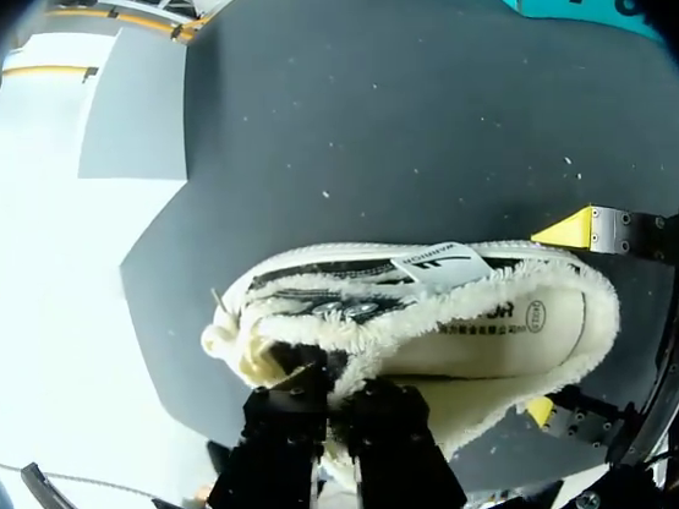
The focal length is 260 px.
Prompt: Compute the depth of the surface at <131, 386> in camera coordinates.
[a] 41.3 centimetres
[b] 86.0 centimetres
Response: b

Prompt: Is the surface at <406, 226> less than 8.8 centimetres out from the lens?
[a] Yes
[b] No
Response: b

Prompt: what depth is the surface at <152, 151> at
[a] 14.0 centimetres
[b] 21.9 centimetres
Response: b

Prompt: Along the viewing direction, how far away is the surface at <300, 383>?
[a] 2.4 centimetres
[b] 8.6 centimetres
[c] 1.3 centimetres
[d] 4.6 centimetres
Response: b

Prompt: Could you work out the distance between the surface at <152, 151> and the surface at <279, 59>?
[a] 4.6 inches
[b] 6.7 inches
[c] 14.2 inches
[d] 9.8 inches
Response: b

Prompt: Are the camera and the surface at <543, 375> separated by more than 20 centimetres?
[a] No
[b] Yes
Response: a

